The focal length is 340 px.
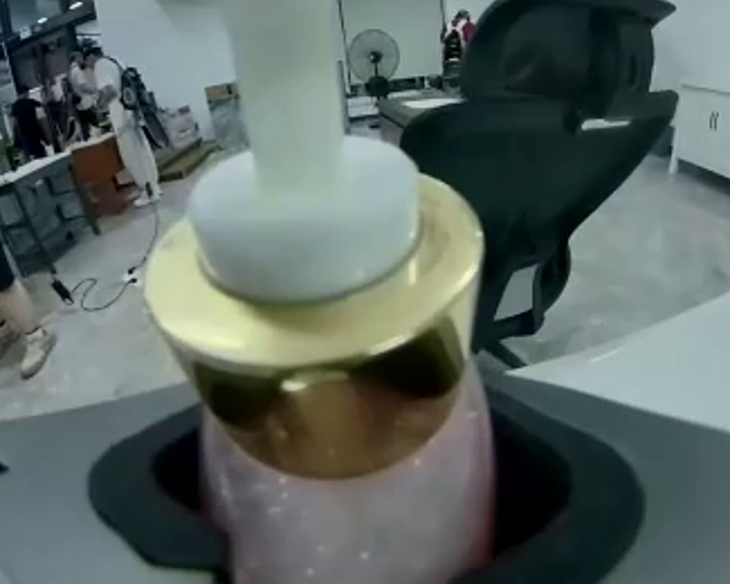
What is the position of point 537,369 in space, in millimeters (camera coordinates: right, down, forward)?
(250, 120, 479)

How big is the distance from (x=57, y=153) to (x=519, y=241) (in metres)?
3.493

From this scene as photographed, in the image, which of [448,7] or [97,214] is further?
[448,7]

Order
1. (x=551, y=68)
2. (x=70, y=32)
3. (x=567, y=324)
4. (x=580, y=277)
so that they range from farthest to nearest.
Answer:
(x=70, y=32) > (x=580, y=277) > (x=567, y=324) > (x=551, y=68)

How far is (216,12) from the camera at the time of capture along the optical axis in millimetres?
3609

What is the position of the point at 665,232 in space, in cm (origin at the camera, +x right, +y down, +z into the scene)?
(171.4, -24.6, 156.3)

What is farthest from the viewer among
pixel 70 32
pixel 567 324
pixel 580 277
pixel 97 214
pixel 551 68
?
pixel 70 32

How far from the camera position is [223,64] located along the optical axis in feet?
13.376

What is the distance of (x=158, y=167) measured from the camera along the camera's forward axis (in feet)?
11.348

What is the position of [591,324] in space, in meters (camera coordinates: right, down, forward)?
(0.874, 0.159, 1.213)

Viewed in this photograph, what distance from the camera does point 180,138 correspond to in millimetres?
4296

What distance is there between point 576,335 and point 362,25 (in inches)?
199.35

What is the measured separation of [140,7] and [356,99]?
3.704 metres

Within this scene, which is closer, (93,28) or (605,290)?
(605,290)

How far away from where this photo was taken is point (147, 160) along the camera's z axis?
109.54 inches

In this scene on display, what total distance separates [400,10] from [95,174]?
4.678 metres

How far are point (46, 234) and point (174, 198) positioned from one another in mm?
1216

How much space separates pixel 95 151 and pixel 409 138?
3.539 metres

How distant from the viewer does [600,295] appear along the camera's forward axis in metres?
1.322

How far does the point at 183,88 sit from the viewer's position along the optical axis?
164.78 inches

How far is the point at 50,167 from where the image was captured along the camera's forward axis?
1.969 metres

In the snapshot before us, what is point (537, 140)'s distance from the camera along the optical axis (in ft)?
1.339

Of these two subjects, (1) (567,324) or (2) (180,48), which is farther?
(2) (180,48)
